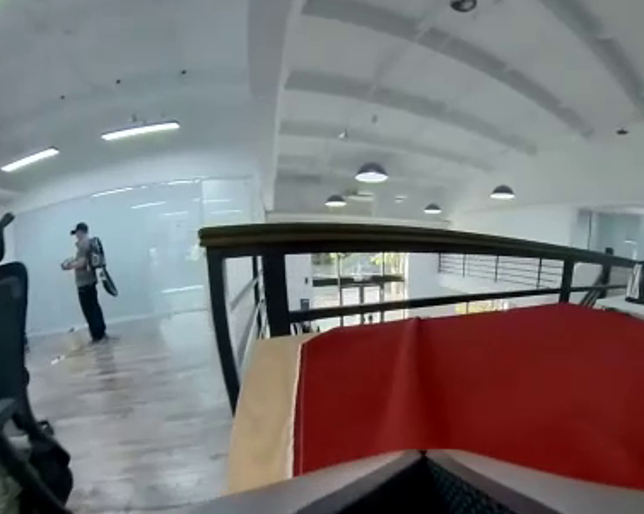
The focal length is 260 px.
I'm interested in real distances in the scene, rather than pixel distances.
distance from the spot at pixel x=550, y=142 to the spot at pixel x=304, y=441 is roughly 7.1 m
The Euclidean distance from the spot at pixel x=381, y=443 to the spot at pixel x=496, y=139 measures 6.3 m.
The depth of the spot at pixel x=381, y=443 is 0.2 m.
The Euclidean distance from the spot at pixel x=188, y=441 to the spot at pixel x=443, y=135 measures 6.4 m.
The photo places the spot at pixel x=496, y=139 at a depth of 4.7 m.
